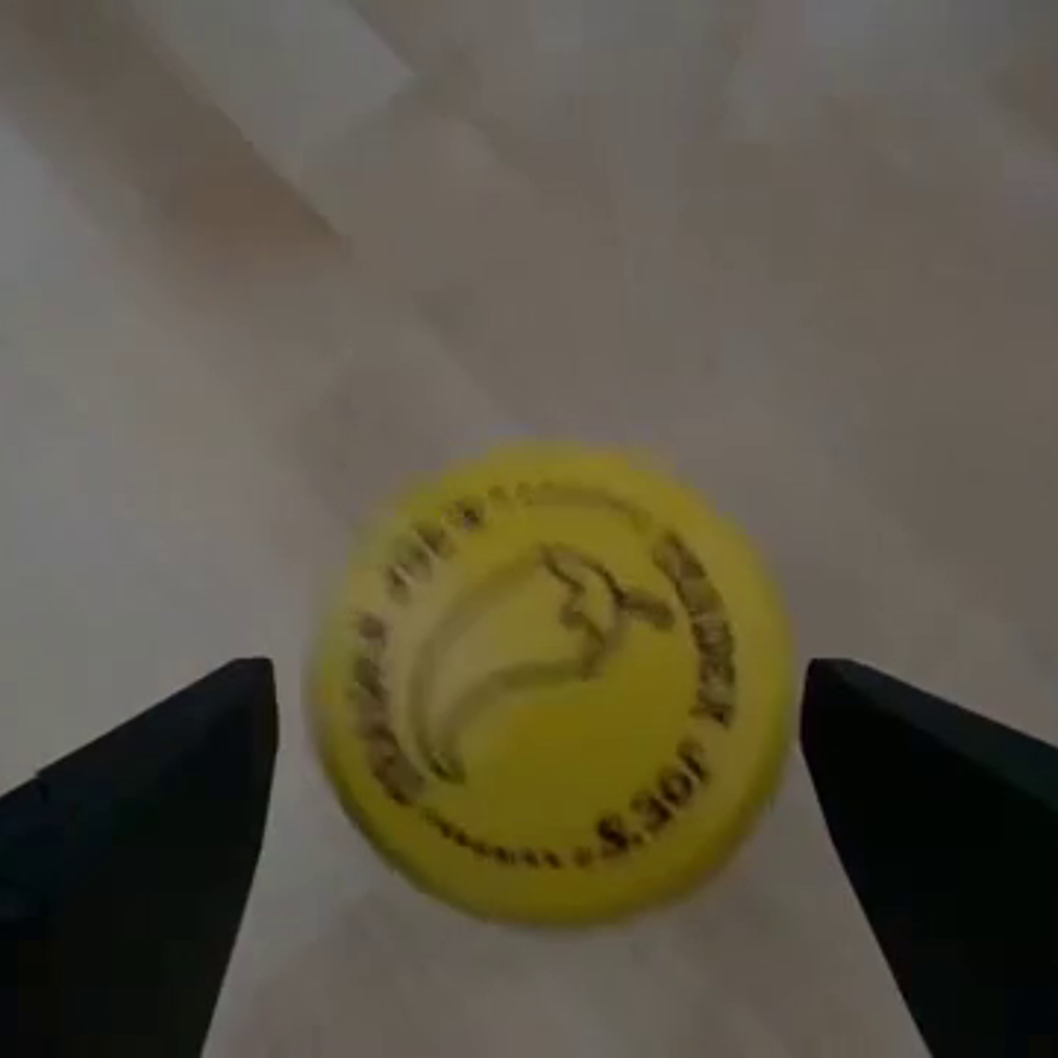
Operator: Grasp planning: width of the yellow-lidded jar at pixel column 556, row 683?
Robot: 0.045 meters
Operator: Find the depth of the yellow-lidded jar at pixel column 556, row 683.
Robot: 0.089 meters
